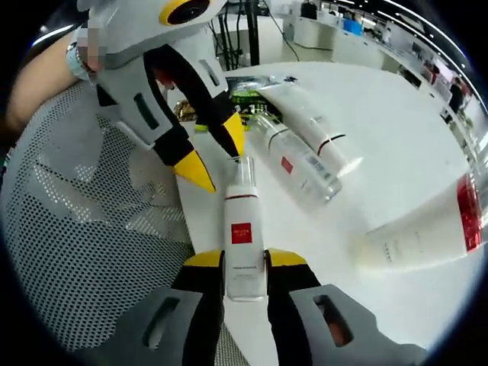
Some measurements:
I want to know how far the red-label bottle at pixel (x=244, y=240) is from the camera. 111 millimeters
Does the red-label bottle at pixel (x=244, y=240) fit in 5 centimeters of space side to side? Yes
